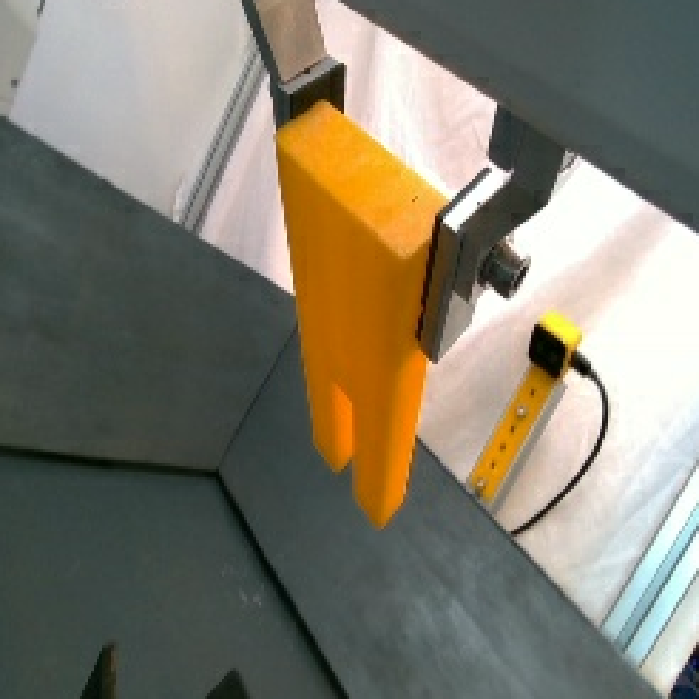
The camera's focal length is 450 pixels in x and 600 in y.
1. please estimate depth for point 234,191
~97 cm
2. how far is it point 106,677 to point 623,322
~55 cm
3. So how far away from us is point 501,322 in this picture?
~58 cm
4. does point 106,677 sit closer to the lens than point 55,333 does
Yep
